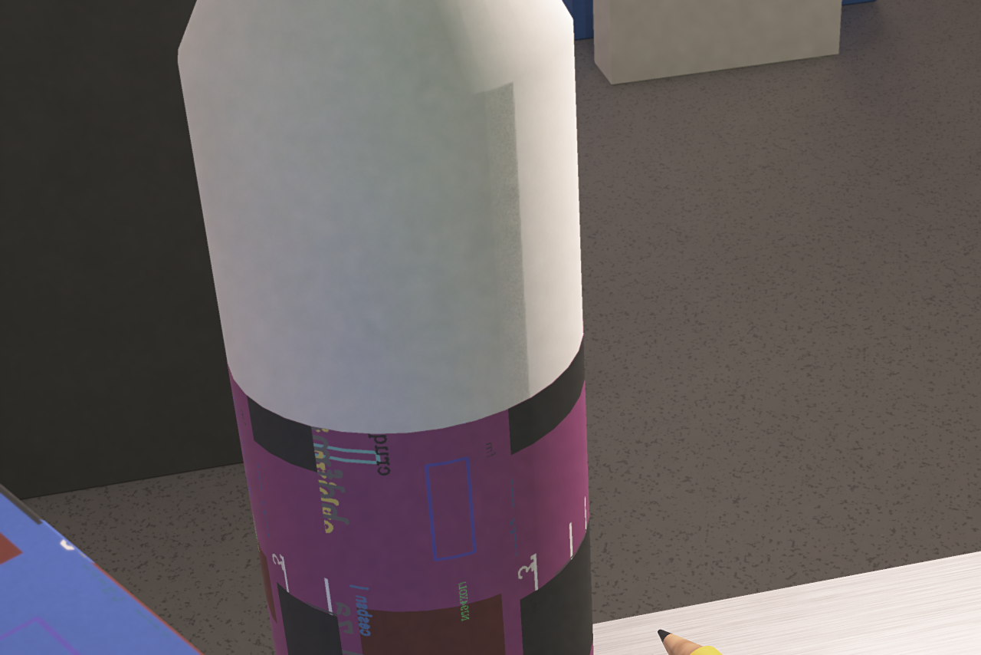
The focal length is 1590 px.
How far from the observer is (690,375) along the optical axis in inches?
72.66

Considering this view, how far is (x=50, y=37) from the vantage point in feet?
4.82

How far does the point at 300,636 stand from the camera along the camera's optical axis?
40.2 centimetres

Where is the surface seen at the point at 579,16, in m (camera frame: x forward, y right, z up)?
(2.785, 0.155, 0.545)

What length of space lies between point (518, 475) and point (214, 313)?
1.30 metres

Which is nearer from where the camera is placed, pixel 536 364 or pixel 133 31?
pixel 536 364

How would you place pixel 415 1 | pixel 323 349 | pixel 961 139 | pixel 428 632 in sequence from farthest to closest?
pixel 961 139 > pixel 428 632 > pixel 323 349 > pixel 415 1

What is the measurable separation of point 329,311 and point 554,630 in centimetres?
11.4

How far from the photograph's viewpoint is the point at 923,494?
162.7 cm

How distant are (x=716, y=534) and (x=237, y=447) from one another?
52.7 centimetres

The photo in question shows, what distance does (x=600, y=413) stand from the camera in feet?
5.87

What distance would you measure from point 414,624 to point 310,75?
0.14m

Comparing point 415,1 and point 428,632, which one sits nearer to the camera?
point 415,1

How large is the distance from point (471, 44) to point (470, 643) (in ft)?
0.49

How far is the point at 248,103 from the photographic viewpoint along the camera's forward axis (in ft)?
1.06

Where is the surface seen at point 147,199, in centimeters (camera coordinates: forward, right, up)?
(156.6, -33.8, 12.6)

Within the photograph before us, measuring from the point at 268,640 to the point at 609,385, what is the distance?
1.771ft

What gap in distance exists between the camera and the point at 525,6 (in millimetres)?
332

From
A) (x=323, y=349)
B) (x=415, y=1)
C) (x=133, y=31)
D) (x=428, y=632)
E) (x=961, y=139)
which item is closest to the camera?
(x=415, y=1)

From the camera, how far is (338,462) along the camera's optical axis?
0.36 m

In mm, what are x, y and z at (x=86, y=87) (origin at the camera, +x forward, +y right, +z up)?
(1498, -381, 227)

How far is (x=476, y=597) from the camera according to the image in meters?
0.38
